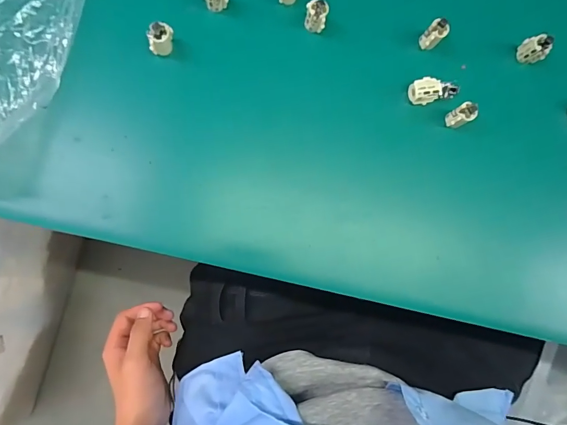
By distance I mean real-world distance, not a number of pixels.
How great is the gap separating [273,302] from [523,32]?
1.131 feet

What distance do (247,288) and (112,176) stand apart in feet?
0.647

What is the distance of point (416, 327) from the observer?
469 mm

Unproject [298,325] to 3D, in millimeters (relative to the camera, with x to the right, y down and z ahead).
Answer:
(17, 129, 439)

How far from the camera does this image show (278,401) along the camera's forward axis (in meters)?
0.323

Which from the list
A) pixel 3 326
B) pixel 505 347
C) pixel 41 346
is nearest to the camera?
pixel 505 347

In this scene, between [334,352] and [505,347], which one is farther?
[505,347]

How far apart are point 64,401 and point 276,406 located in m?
0.867

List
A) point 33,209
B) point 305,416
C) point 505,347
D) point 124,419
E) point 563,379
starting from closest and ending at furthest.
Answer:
1. point 33,209
2. point 305,416
3. point 124,419
4. point 505,347
5. point 563,379

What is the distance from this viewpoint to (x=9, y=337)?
68.7cm

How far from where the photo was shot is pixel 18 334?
0.709 metres

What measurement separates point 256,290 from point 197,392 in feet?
0.397

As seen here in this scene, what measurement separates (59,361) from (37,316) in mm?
238

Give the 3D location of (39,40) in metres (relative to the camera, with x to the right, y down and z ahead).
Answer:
(-0.177, -0.125, 0.280)

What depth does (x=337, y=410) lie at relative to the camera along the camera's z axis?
0.333m

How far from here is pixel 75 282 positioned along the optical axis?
0.938 metres

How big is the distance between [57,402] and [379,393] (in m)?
0.913

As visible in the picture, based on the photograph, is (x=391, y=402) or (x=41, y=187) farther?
(x=391, y=402)

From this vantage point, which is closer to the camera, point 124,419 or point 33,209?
point 33,209

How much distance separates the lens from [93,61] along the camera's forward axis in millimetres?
279

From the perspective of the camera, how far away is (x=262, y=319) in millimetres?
427

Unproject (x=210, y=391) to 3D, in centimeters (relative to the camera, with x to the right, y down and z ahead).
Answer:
(-7.4, 18.3, 38.6)

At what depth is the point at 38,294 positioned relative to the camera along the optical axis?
74.0cm
